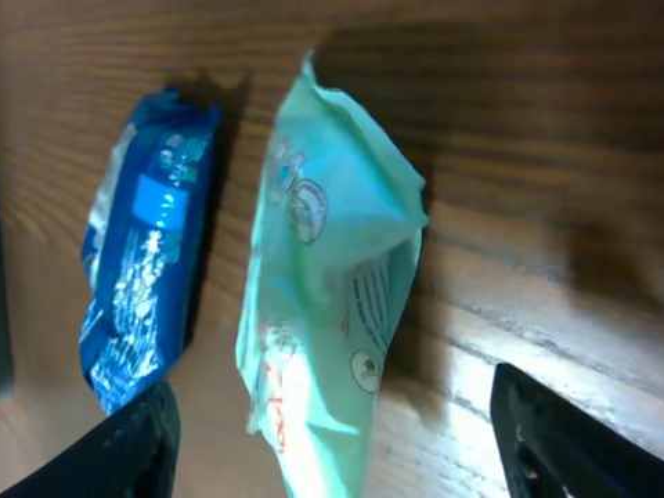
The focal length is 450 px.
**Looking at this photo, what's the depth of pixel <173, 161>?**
Estimated at 16.3 cm.

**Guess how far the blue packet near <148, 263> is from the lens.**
Depth: 18.1 cm.

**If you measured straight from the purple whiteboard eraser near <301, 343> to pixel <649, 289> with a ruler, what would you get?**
There isn't a purple whiteboard eraser in this view.

